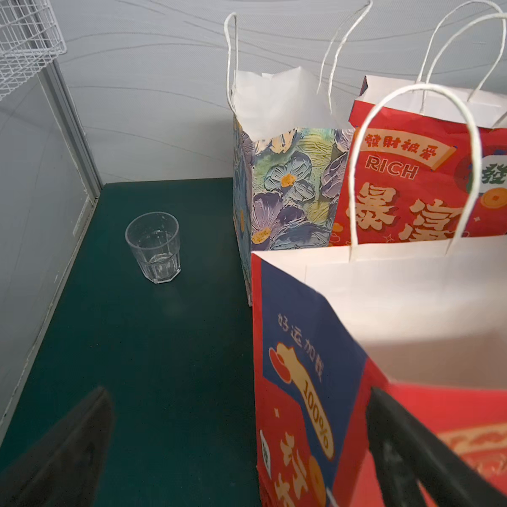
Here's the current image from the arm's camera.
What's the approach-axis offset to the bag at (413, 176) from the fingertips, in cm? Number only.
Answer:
27.8
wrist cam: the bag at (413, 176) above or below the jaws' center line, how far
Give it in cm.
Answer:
up 0.2
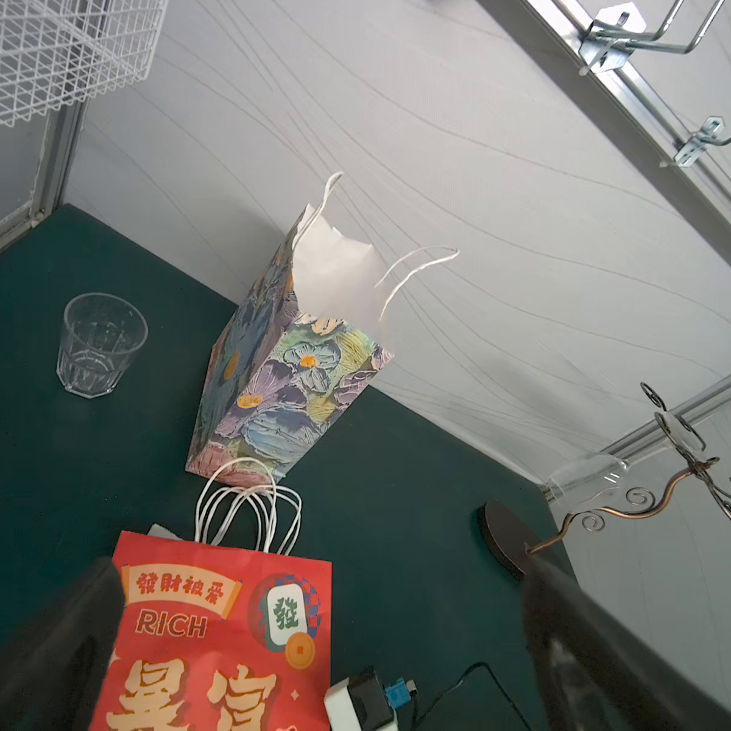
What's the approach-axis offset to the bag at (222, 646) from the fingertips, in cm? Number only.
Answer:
15.0
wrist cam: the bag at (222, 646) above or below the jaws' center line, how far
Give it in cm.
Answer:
down 29.0
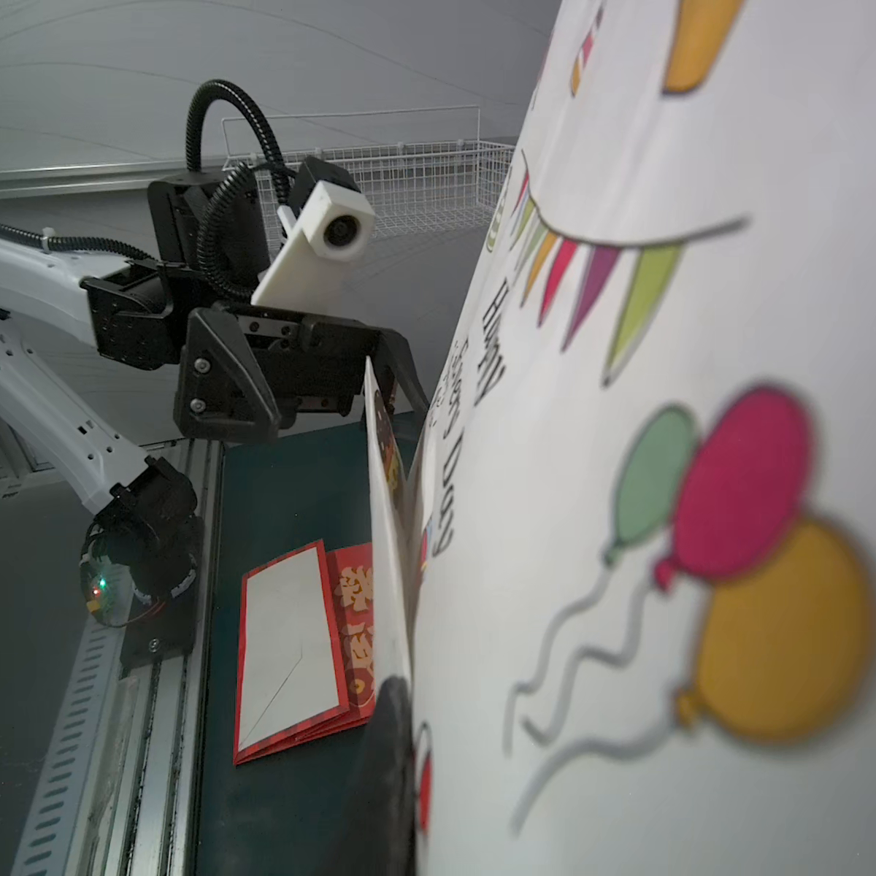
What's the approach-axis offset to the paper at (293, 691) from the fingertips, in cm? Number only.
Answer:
24.6
